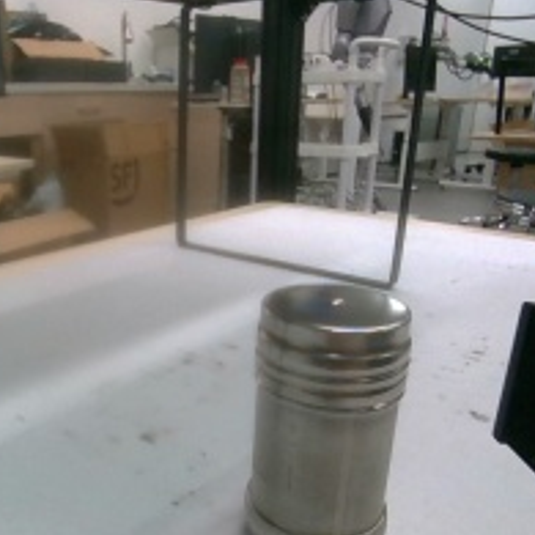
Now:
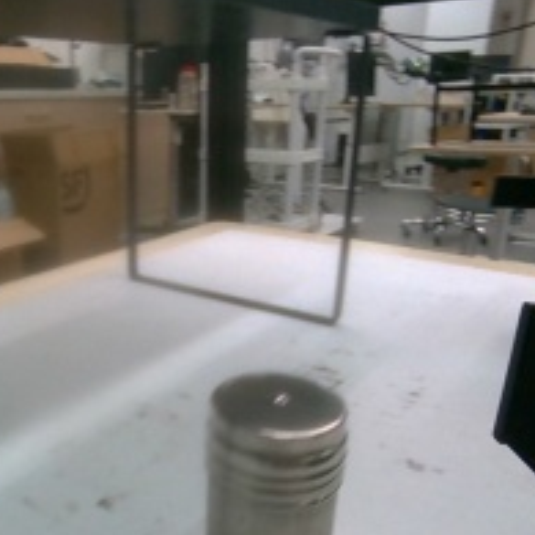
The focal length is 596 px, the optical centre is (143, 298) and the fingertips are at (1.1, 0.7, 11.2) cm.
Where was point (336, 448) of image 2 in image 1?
[400, 350]
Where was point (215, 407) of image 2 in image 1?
[267, 314]
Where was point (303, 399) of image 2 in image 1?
[363, 303]
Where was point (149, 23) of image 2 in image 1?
out of view
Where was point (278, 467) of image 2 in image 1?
[335, 368]
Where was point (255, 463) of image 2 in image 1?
[310, 363]
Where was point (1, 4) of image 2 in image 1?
out of view
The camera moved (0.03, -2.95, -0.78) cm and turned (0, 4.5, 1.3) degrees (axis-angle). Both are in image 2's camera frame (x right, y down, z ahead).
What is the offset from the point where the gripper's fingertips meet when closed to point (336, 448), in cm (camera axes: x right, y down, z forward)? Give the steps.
In image 1: (400, 350)
Lens distortion: small
Without the rotation = (400, 350) rotated by (0, -4.5, -1.3) degrees = (347, 343)
Shift in y = 343 - 448 = -105 px
Pixels from centre = 343 - 298 = 45 px
Depth = (focal length * move down - pixels from centre * move ahead) / shift = (596 * (-2.95) - 45 * (-0.78)) / (-105) = (-1758.2 - (-35.1)) / (-105) = -1723.1 / (-105) = 16.4 cm
Right of the camera = (x - centre x) * depth / focal length = (336 - 143) * 16.4 / 596 = 5.3 cm
Down from the camera = (y - centre y) * depth / focal length = (448 - 298) * 16.4 / 596 = 4.1 cm
Offset = (right, down, depth) - fingertips = (5.3, 4.1, 16.4) - (1.1, 0.7, 11.2) = (4.2, 3.4, 5.2) cm
Would the fingertips close on that exact spot? no
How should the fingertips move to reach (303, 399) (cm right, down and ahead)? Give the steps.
In image 1: (363, 303)
Lens distortion: small
Without the rotation = (363, 303) rotated by (0, -4.5, -1.3) degrees = (311, 299)
Shift in y = 299 - 399 = -100 px
Pixels from centre = 299 - 298 = 1 px
Depth = (focal length * move down - pixels from centre * move ahead) / shift = (596 * (-2.95) - 1 * (-0.78)) / (-100) = (-1758.2 - (-0.78)) / (-100) = -1757.42 / (-100) = 17.6 cm
Right of the camera = (x - centre x) * depth / focal length = (303 - 143) * 17.6 / 596 = 4.7 cm
Down from the camera = (y - centre y) * depth / focal length = (399 - 298) * 17.6 / 596 = 3.0 cm
Offset = (right, down, depth) - fingertips = (4.7, 3.0, 17.6) - (1.1, 0.7, 11.2) = (3.6, 2.3, 6.4) cm
Would the fingertips close on that exact spot? no
